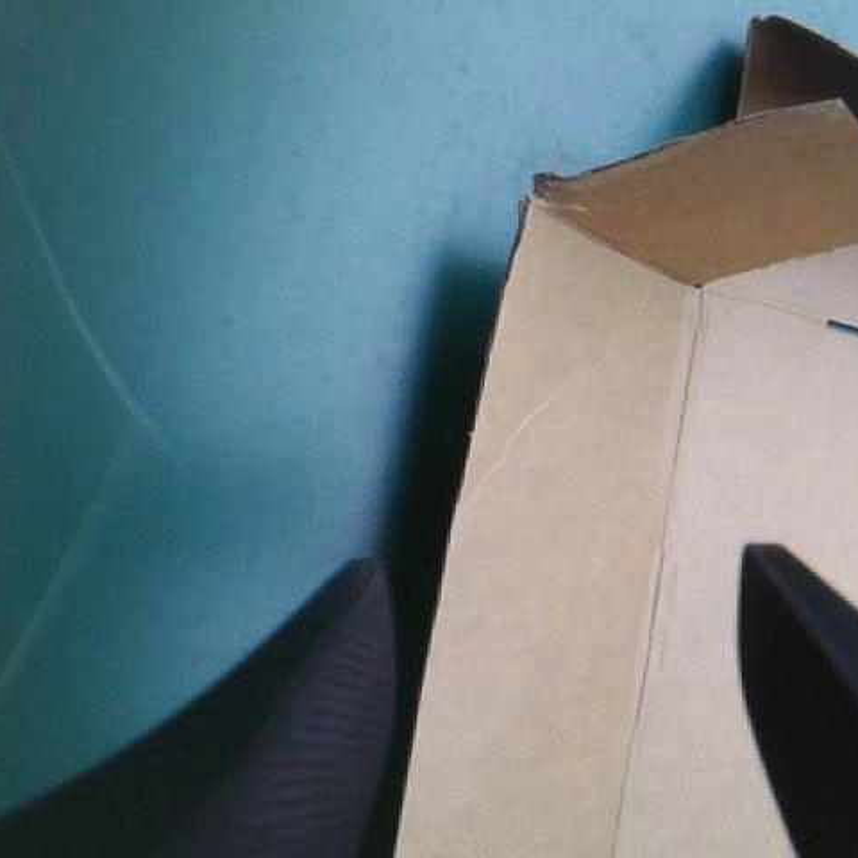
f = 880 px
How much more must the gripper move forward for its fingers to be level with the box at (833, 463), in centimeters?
22.7 cm in the pointing direction.

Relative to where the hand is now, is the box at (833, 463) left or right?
The answer is right.

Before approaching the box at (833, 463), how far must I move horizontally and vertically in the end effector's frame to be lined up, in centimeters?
It's 11.5 cm right and 8.7 cm down.

